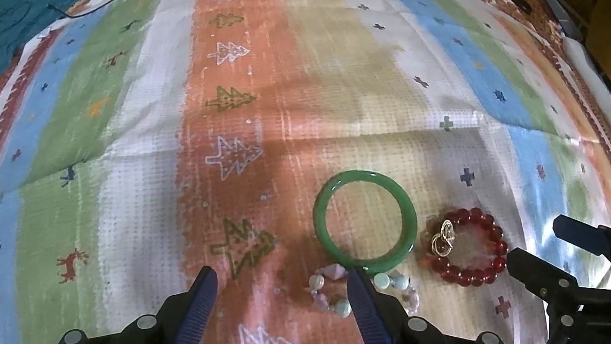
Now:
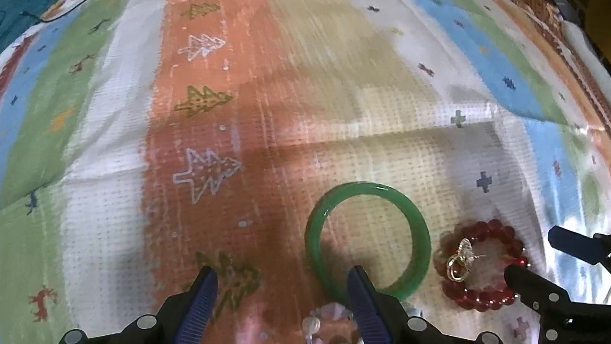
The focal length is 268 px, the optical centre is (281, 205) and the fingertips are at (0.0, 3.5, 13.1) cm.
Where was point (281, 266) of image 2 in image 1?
[292, 233]
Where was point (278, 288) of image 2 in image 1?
[290, 252]
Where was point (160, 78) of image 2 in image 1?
[192, 77]
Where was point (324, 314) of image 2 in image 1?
[327, 273]
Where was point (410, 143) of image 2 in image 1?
[403, 141]
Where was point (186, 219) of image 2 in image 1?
[216, 193]
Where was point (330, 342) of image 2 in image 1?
[331, 298]
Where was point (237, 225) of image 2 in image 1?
[259, 198]
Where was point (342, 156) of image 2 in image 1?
[345, 148]
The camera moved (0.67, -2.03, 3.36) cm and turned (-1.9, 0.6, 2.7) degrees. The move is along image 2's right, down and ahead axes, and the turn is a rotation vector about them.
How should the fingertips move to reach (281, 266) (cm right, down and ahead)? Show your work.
Same point in image 1: (292, 233)
Lens distortion: small
With the camera's turn undone = (292, 233) rotated by (1.9, -0.6, -2.7) degrees = (290, 224)
Disparity in y = 224 − 266 = -42 px
Pixels from centre = 224 − 205 = 19 px
Depth = (focal length × move down − pixels from centre × move ahead) ÷ disparity = (268 × (-2.03) − 19 × 3.36) ÷ (-42) = (-544.04 − 63.84) ÷ (-42) = -607.88 ÷ (-42) = 14.5 cm
Right of the camera = (x − centre x) × depth ÷ focal length = (281 − 281) × 14.5 ÷ 268 = 0.0 cm
Down from the camera = (y − centre y) × depth ÷ focal length = (266 − 205) × 14.5 ÷ 268 = 3.3 cm
From the fingertips = (right, down, depth) − fingertips = (0.0, 3.3, 14.5) − (0.0, 3.5, 13.1) = (0.0, -0.2, 1.4) cm
Between the fingers? maybe
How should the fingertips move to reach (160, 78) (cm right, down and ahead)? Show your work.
Same point in image 1: (192, 77)
Lens distortion: too large to triangulate
Depth by eye ≈ 18.5 cm
Right of the camera ≈ -9.9 cm
Down from the camera ≈ -10.4 cm
From the fingertips = (right, down, depth) − fingertips = (-9.9, -10.4, 18.5) − (0.0, 3.5, 13.1) = (-9.9, -13.9, 5.4) cm
Between the fingers? no
